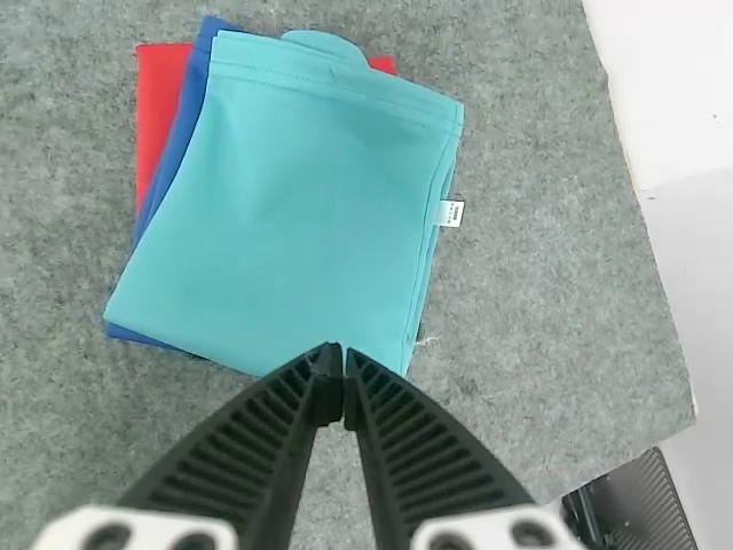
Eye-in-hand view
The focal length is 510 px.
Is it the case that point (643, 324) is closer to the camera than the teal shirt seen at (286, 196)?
no
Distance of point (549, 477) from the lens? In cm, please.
~38.0cm
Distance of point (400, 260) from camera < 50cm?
yes
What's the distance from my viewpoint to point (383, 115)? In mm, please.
~258mm
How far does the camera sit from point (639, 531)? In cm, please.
~100.1cm
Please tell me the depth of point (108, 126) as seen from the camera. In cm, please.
~29.3cm
